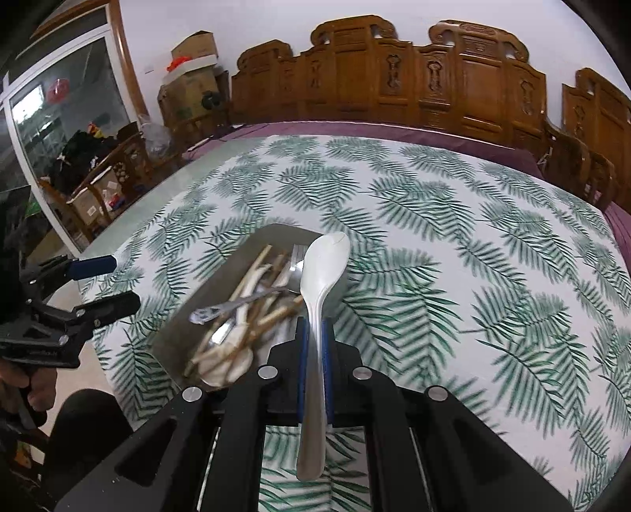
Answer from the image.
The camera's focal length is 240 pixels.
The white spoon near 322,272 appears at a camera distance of 142 mm.
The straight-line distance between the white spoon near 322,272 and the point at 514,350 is 225 mm.
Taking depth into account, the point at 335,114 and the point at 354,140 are 799 mm apart.
